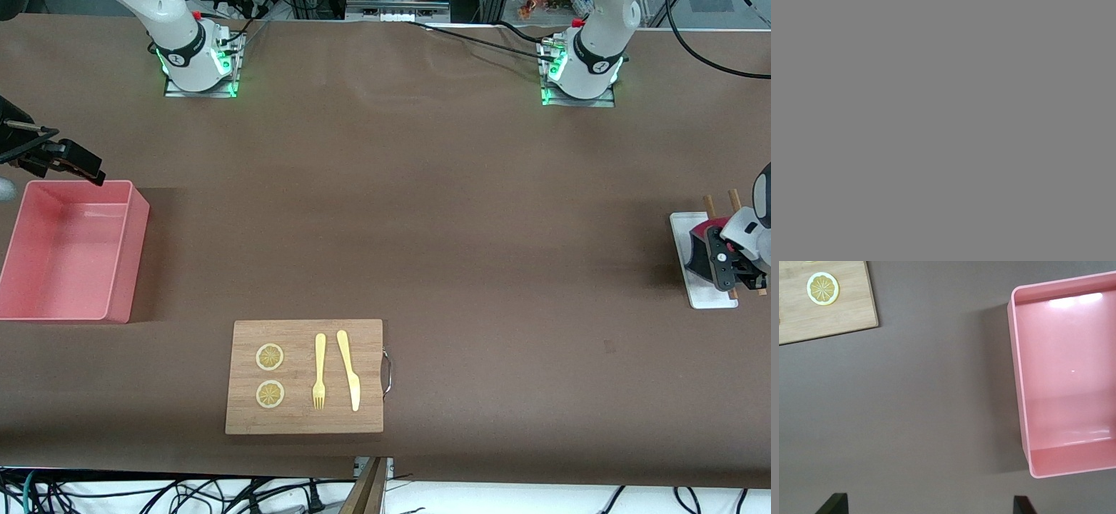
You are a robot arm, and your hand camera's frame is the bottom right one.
The bin seen at (1019, 384) sits 490 mm from the camera.
Relative to the camera, the spot at pixel (1048, 271) sits at a depth of 518 mm.
A straight line from the spot at pixel (865, 338) to the bin seen at (1019, 384) would be 305 mm long.
The camera is separated from the spot at pixel (1037, 363) by 542 mm.
The distance from the spot at pixel (1048, 271) to the spot at pixel (1046, 445) is 337 mm.
The distance between the camera and the spot at pixel (865, 338) comes out to 552 mm.
The spot at pixel (890, 369) lies at roughly 560 mm from the camera.
Seen from the camera, the spot at pixel (895, 391) lies at a depth of 566 mm.
